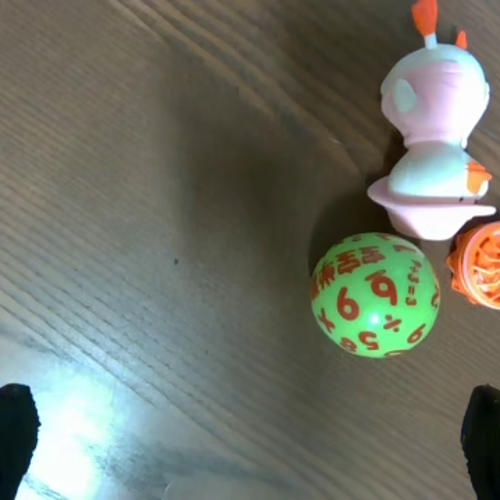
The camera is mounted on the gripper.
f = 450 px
Question: Lateral avoidance of the orange disc: which direction should the gripper move?
A. right
B. left
Answer: B

Question: Would the fingers be to the left of the green ball in this picture?
A. Yes
B. No
Answer: A

Question: Image-space vertical direction needed to move the green ball onto the pink-and-white duck-like toy: up or down?
A. up
B. down
Answer: A

Question: How far should the pink-and-white duck-like toy seen at 435,88 move left/right, up/down and forward/back, in the camera's frame, to reach where the orange disc seen at 496,261 is?
A. 0.047m left, 0.091m up and 0.026m forward
B. 0.047m right, 0.091m up and 0.026m forward
C. 0.047m left, 0.091m down and 0.026m forward
D. 0.047m right, 0.091m down and 0.026m forward
Answer: D

